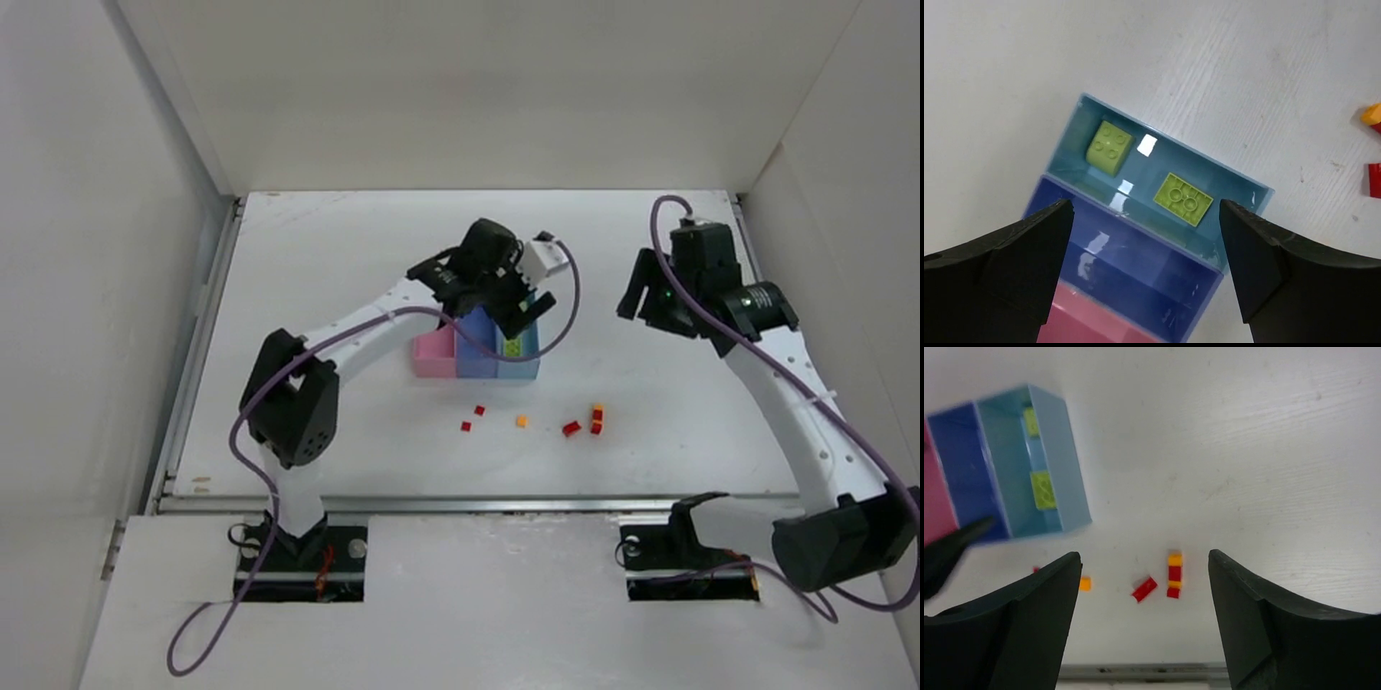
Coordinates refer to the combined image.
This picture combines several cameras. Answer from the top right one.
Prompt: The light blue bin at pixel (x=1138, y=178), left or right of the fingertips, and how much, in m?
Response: Probably 0.010 metres to the left.

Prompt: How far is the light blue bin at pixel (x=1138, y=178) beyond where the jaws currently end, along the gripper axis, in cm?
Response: Around 9.7 centimetres forward.

